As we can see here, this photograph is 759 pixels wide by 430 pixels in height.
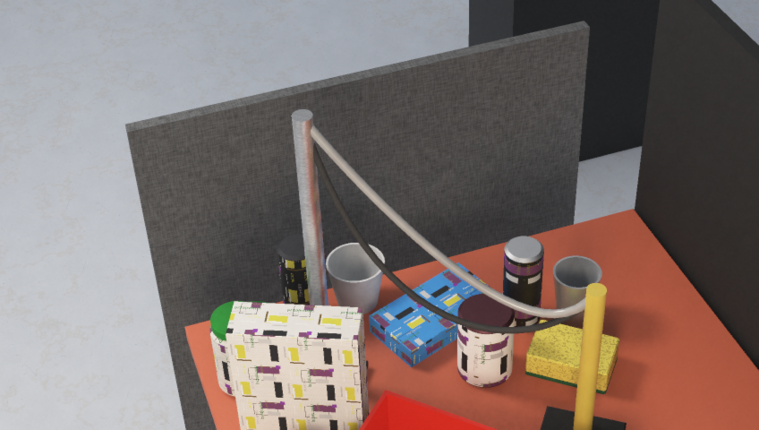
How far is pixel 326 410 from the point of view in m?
1.63

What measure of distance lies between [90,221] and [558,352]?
5.749 feet

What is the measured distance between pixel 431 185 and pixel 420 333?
0.41m

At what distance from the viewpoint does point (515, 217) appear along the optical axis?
223.8 centimetres

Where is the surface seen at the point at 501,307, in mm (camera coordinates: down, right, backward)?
(120, 159, -1706)

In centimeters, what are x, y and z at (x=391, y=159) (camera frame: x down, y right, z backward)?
(-8.8, 1.9, -206.5)

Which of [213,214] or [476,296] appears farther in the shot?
[213,214]

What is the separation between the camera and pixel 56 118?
353.7cm

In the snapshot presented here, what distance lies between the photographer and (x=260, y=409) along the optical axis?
163.9 centimetres

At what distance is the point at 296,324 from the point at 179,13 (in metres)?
2.52

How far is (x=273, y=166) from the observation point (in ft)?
6.54

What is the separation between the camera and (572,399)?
172.7 centimetres

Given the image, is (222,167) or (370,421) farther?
(222,167)

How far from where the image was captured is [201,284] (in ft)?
6.87

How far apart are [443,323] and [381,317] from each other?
0.281 ft

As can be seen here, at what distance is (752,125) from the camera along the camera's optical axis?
1.64 m
